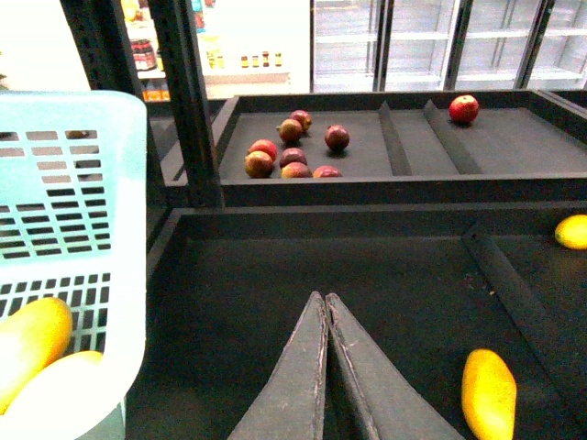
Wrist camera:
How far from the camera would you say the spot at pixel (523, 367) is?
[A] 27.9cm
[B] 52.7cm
[B]
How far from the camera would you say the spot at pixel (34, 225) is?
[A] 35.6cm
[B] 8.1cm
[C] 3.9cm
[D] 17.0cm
[A]
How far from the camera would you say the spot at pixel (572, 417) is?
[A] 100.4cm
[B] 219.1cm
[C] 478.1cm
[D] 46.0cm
[D]
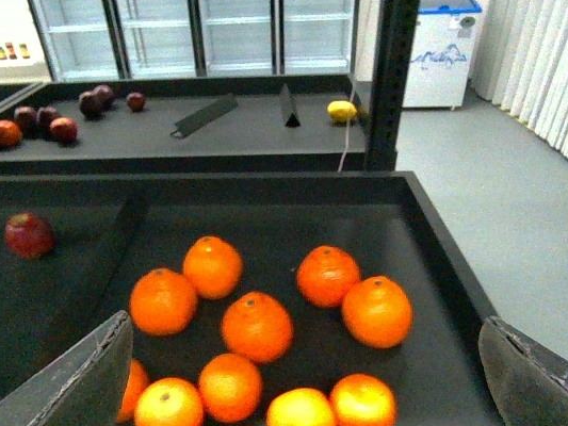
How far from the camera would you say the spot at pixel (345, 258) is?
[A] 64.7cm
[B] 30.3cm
[A]
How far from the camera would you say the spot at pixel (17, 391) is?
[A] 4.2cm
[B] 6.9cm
[B]
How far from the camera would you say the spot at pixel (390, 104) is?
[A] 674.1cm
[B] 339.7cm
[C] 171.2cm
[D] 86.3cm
[D]
